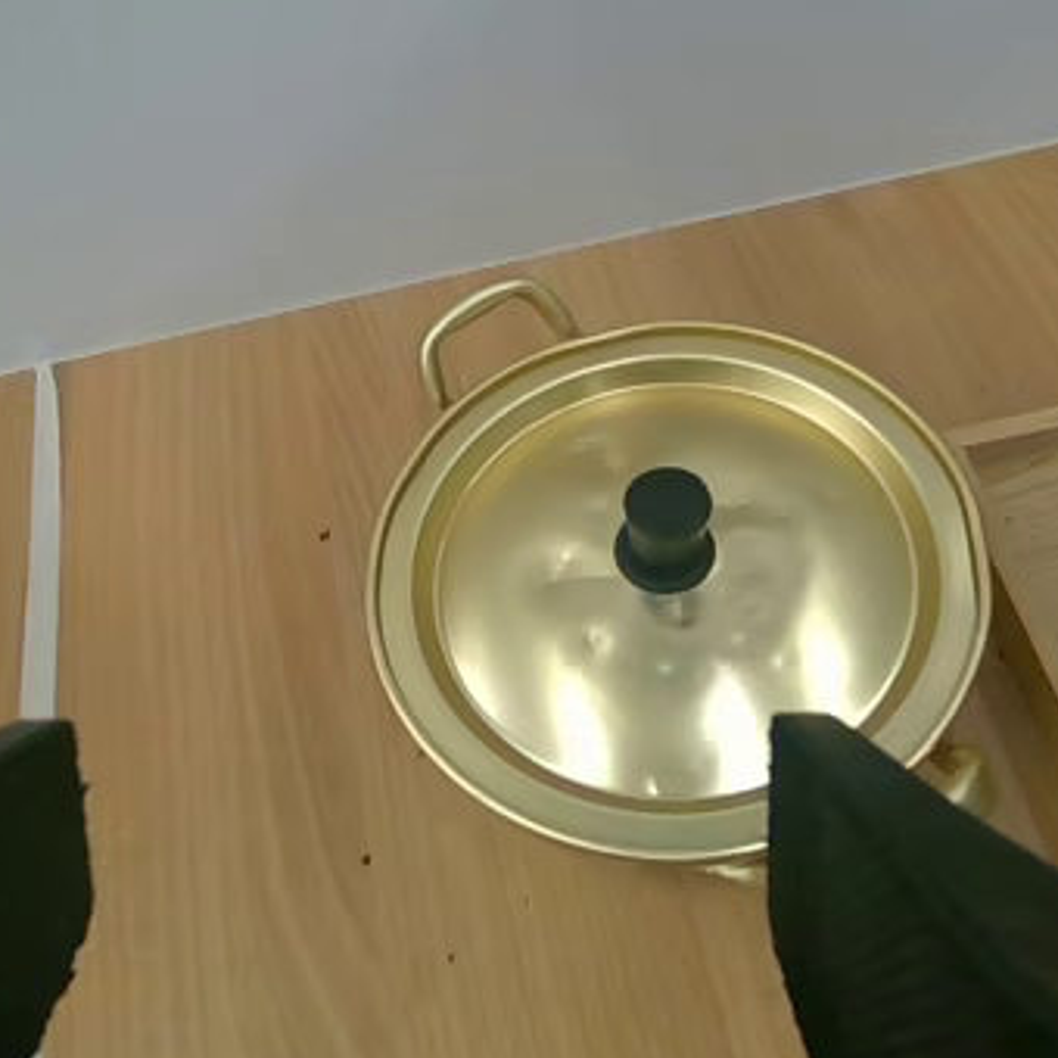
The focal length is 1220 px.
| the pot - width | 6.7 inches |
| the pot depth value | 12.9 inches |
